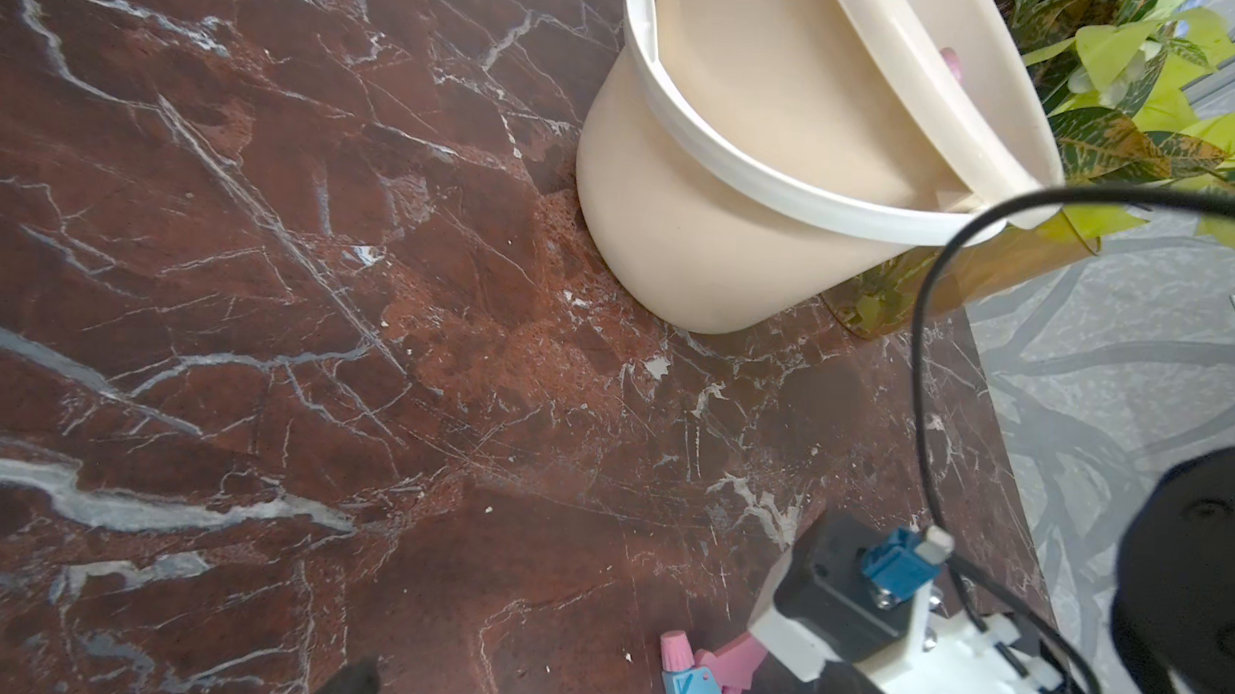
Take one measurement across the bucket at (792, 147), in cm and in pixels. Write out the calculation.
Physical size ≈ 25.0 cm
Edges: (579, 198), (1002, 20)
Size in the image = √((1002 − 579)² + (198 − 20)²) = 459 px
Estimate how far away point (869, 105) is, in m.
0.17
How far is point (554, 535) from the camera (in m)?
0.24
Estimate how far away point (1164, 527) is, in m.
0.10
